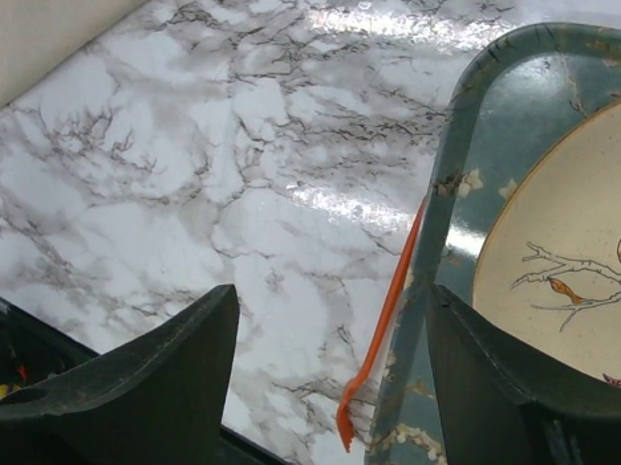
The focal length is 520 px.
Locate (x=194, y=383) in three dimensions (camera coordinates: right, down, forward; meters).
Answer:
(-0.024, 0.031, 0.110)

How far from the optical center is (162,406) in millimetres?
92

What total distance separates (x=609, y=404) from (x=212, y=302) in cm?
9.1

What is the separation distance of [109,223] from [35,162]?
0.106 metres

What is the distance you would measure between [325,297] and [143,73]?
210mm

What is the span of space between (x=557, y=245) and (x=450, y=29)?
12.1 centimetres

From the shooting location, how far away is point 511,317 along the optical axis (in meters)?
0.251

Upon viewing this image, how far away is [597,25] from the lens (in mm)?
223

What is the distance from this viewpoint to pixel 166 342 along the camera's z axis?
103mm

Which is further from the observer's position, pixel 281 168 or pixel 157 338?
pixel 281 168

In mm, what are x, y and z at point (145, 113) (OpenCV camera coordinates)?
(-122, -88, 394)

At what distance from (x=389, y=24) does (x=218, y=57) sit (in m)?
0.124

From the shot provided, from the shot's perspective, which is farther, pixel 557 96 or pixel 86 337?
pixel 86 337

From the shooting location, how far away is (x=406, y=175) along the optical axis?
0.954ft

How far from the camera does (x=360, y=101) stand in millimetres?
296

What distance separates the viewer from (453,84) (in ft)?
0.869

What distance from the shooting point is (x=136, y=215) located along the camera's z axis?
0.426 metres

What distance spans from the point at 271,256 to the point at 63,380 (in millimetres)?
272

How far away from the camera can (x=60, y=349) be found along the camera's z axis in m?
0.526

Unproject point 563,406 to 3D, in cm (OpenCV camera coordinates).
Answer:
(3.1, 2.1, 6.1)

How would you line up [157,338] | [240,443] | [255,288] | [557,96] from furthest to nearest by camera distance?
[240,443] → [255,288] → [557,96] → [157,338]

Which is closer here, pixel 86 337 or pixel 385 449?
pixel 385 449

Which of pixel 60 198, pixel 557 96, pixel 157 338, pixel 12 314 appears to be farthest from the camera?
pixel 12 314
